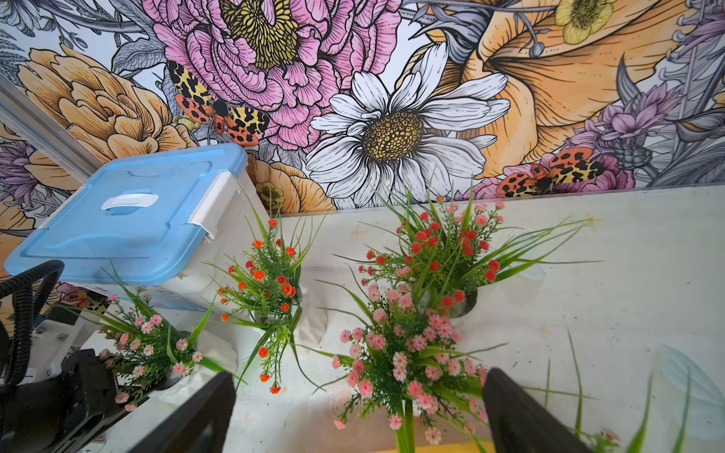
The range from the camera to the point at column 565, row 137 is 37 cm.
As far as I can tell, the point at column 462, row 36 is 30 cm from the camera.
Relative to the camera, the point at column 573, row 115 sits at a depth of 35 cm.
The straight-line distance between the point at column 242, row 21 and the point at column 462, row 36 is 27 cm.
